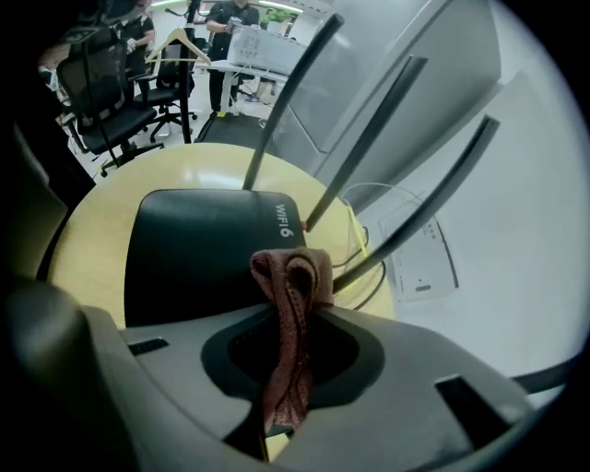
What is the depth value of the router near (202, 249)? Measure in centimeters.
12 centimeters

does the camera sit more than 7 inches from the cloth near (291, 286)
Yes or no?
No

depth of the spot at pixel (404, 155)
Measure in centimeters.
49 centimeters

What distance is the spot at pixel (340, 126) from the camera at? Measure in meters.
0.32 meters

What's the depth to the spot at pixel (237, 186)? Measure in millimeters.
200 millimeters

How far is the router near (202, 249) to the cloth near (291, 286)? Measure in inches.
4 inches

